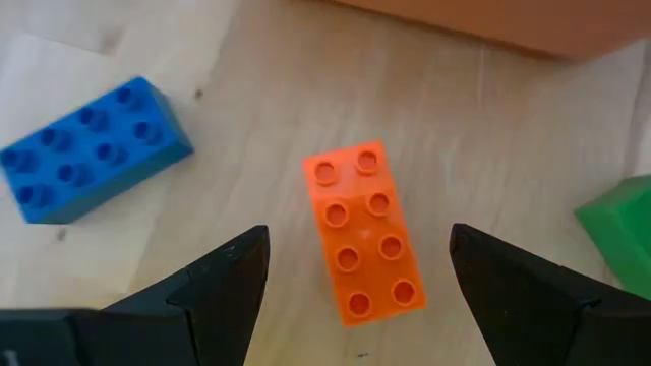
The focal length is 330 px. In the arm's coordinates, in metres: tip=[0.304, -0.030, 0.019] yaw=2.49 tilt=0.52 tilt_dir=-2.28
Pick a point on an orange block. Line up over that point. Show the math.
Orange block: at (363, 233)
Going straight down, the gripper lands at: (356, 243)
Gap right in the picture ≈ 0.003 m
Gap up in the picture ≈ 0.004 m
Picture right, in the arm's axes = (cos(yaw), sin(yaw)) = (cos(2.49), sin(2.49)) = (-0.795, 0.606)
Picture up, in the arm's axes = (-sin(yaw), cos(yaw)) = (-0.606, -0.795)
Move = gap right * picture right + gap up * picture up = 0.003 * (-0.795, 0.606) + 0.004 * (-0.606, -0.795) = (-0.005, -0.001) m
New position = tip + move = (0.304, -0.030) + (-0.005, -0.001) = (0.299, -0.031) m
Length of the move = sqrt((-0.005)^2 + (-0.001)^2) = 0.005 m
Already lined up (within 0.02 m)? 0.005 < 0.02, so yes
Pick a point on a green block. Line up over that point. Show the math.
Green block: at (618, 220)
Going straight down, the gripper lands at: (356, 243)
Gap right in the picture ≈ 0.099 m
Gap up in the picture ≈ 0.007 m
Picture right, in the arm's axes = (cos(yaw), sin(yaw)) = (cos(2.49), sin(2.49)) = (-0.795, 0.606)
Picture up, in the arm's axes = (-sin(yaw), cos(yaw)) = (-0.606, -0.795)
Move = gap right * picture right + gap up * picture up = 0.099 * (-0.795, 0.606) + 0.007 * (-0.606, -0.795) = (-0.083, 0.054) m
New position = tip + move = (0.304, -0.030) + (-0.083, 0.054) = (0.221, 0.024) m
Length of the move = sqrt((-0.083)^2 + 0.054^2) = 0.099 m
Already lined up (within 0.02 m)? 0.099 >= 0.02, so no
